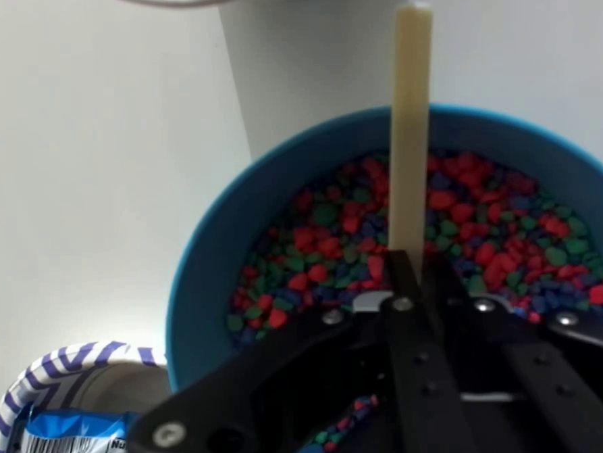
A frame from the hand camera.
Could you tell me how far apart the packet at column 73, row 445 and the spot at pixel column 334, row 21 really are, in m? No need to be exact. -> 0.23 m
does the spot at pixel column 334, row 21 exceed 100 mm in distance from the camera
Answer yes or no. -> Yes
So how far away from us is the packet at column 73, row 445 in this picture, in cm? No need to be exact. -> 24 cm
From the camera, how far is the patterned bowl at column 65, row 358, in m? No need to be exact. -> 0.22 m
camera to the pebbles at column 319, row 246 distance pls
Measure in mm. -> 194 mm
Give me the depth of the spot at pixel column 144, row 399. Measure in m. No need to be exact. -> 0.26 m
